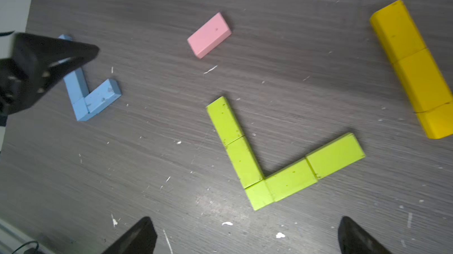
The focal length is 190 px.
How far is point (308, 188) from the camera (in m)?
0.248
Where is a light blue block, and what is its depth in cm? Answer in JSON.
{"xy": [106, 93], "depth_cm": 32.0}
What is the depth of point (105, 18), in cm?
34.6
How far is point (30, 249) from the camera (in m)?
0.363
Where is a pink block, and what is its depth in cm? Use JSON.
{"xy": [214, 32], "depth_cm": 27.0}
